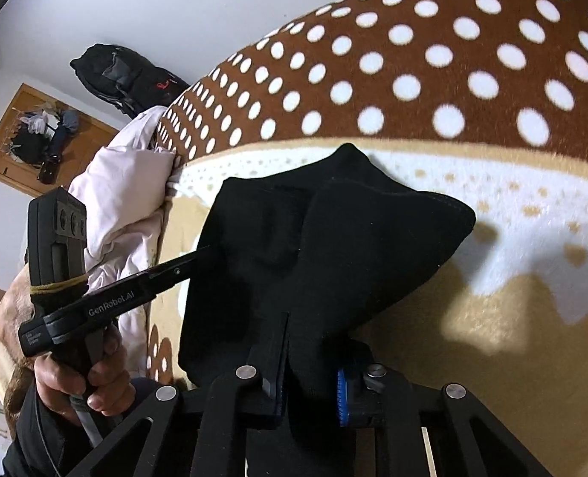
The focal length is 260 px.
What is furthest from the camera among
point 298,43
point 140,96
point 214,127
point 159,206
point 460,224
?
point 140,96

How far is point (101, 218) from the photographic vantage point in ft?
1.206

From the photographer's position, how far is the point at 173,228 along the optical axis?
1.355 ft

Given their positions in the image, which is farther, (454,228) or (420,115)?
(420,115)

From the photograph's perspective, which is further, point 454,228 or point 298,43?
point 298,43

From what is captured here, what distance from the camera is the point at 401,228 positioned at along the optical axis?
114 mm

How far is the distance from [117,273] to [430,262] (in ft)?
1.693

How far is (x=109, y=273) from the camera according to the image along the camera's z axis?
0.413 metres

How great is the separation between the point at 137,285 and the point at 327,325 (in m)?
0.120

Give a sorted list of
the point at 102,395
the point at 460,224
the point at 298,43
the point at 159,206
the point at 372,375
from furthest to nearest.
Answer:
the point at 159,206 → the point at 298,43 → the point at 102,395 → the point at 460,224 → the point at 372,375

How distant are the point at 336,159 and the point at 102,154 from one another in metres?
0.414

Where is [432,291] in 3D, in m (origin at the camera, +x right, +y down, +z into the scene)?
(0.082, 0.031, 0.138)

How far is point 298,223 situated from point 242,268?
5.8cm

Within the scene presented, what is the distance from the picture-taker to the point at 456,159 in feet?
0.472

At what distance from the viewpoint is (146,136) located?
1.976ft

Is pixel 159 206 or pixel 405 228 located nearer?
pixel 405 228

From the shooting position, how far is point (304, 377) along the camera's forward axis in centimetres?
8.6

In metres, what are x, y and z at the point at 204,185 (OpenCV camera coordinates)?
(-0.131, -0.078, 0.363)

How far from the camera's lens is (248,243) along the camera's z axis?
0.204 meters

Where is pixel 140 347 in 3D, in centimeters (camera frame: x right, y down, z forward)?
(-27.1, 18.5, 37.2)

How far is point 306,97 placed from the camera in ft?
0.815

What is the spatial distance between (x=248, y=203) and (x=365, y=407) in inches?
7.00

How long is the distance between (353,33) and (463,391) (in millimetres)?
305
